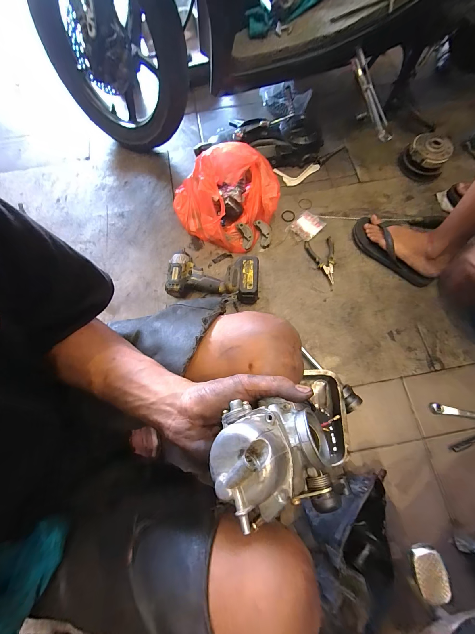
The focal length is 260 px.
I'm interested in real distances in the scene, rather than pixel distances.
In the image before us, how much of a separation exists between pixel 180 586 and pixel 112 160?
1.145 meters

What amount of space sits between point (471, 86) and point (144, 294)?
5.099ft

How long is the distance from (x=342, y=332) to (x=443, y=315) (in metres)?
0.296

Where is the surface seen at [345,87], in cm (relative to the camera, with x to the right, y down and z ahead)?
(41.0, -86.8, 98.3)

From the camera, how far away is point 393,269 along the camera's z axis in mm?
781

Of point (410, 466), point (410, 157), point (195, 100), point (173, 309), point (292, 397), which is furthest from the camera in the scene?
point (195, 100)

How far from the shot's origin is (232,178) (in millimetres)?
813

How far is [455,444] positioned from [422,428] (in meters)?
0.075

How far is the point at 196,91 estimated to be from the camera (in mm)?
1036

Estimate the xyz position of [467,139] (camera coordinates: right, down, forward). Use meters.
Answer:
(0.833, -0.643, 0.940)

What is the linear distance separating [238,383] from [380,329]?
0.628 m

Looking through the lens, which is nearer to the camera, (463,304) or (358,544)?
(358,544)

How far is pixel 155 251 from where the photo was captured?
2.654 ft

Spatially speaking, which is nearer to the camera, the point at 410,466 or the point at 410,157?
the point at 410,466

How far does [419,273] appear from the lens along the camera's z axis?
29.92 inches

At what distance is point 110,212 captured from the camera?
0.879 meters

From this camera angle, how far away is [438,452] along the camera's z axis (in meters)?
0.632

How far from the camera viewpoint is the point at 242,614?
207 millimetres

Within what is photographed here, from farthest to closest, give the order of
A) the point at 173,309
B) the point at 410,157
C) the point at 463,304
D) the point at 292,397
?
the point at 410,157 → the point at 463,304 → the point at 173,309 → the point at 292,397

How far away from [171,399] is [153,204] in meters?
0.815

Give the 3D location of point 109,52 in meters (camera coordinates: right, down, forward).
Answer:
(-0.329, -0.679, 0.668)

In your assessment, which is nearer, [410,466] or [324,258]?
[410,466]

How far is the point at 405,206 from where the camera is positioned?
0.859 metres
